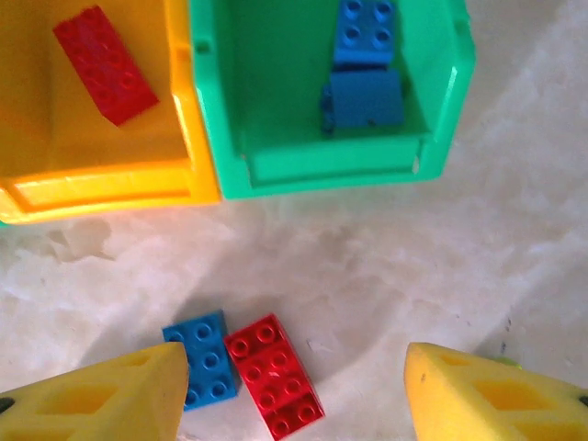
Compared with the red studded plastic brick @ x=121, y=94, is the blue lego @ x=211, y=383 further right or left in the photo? Right
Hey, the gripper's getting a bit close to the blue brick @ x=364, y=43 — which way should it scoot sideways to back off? Left
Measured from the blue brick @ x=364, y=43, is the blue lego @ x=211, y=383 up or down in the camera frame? Down
